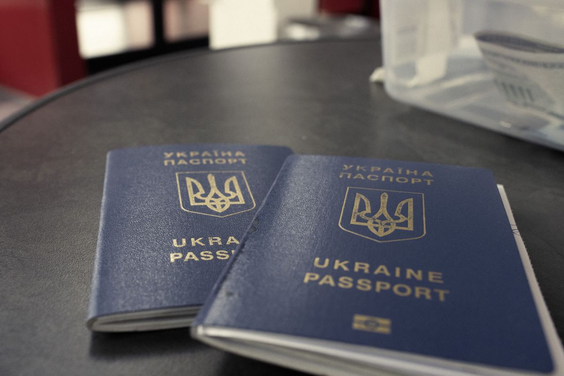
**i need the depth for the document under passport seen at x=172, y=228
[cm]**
43.9

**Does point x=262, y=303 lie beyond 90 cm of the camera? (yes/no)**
no

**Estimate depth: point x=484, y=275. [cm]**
38.8

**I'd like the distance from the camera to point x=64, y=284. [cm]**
41.7

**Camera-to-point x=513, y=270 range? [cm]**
39.2

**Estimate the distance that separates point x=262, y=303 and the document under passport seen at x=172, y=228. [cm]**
9.1

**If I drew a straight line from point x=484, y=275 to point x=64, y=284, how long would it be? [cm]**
19.1

